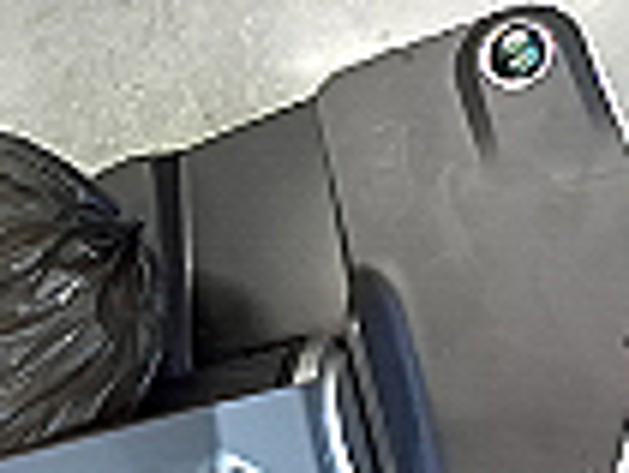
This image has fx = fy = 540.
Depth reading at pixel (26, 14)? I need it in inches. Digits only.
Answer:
40.7
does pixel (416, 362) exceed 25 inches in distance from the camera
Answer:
no
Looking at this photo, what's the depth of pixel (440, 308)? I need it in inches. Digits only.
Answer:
15.9
